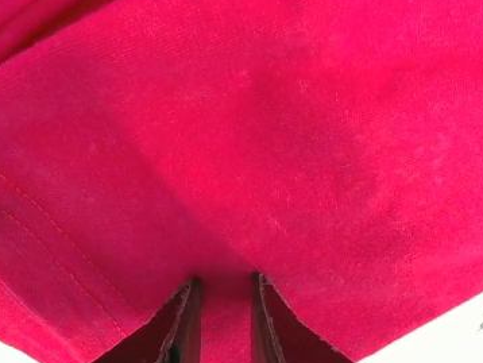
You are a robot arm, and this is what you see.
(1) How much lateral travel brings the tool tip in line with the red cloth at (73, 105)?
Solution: 34 mm to the left
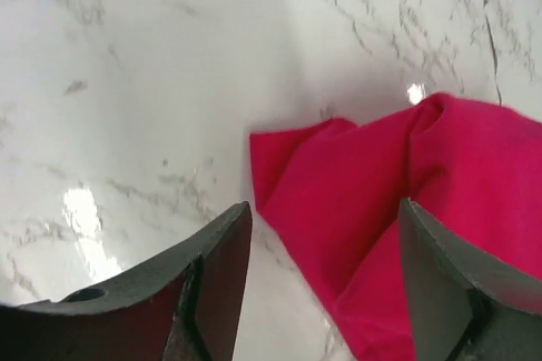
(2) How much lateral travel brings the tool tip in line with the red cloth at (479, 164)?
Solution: 80 mm to the right
